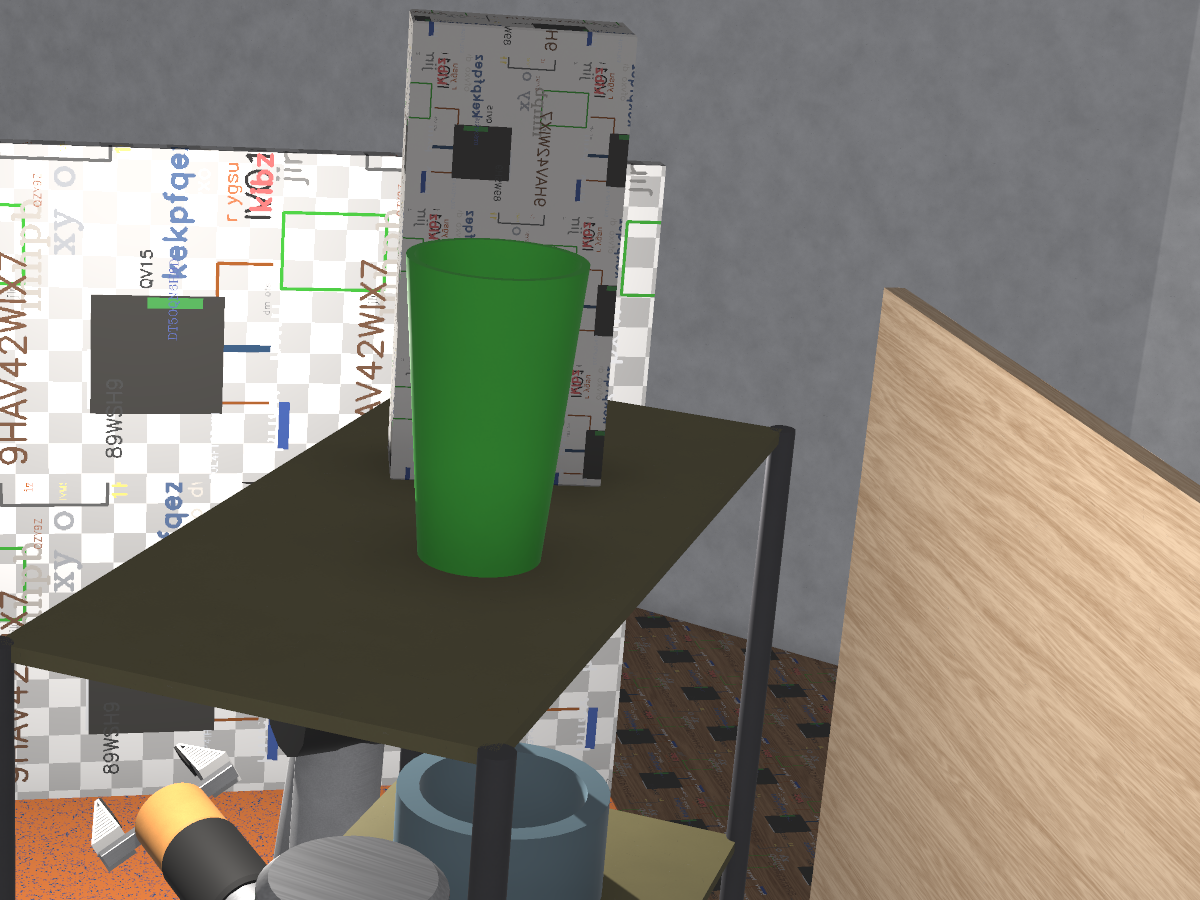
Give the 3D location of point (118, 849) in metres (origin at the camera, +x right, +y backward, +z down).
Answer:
(-0.354, -1.580, 0.294)

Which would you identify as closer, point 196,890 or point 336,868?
point 336,868

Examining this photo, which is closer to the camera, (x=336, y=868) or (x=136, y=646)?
(x=136, y=646)

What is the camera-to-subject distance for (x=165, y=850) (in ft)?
5.04

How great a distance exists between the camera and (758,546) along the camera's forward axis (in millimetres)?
992

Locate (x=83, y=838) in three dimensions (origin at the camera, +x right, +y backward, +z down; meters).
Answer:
(-0.442, -1.838, 0.333)

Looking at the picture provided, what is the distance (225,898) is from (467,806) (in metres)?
0.54

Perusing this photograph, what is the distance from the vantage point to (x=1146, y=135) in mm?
3719

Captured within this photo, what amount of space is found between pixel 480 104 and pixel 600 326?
10.1cm

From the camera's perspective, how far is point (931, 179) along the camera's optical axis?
3.94 m

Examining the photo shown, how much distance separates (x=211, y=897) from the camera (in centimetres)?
148.5

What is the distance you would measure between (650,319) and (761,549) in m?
0.92

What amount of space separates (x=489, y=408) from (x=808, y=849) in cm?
288.5

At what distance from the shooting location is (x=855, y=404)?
13.509 feet

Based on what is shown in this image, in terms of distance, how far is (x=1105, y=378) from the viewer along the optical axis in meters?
3.85

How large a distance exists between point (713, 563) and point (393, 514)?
11.653 ft

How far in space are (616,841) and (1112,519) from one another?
2.100 feet

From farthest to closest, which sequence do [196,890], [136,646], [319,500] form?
1. [196,890]
2. [319,500]
3. [136,646]

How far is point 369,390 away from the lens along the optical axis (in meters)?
1.85

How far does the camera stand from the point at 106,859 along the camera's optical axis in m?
1.58

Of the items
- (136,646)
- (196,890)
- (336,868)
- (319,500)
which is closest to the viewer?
(136,646)

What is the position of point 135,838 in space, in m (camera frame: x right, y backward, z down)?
(-0.343, -1.584, 0.287)

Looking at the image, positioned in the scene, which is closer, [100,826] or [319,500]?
[319,500]
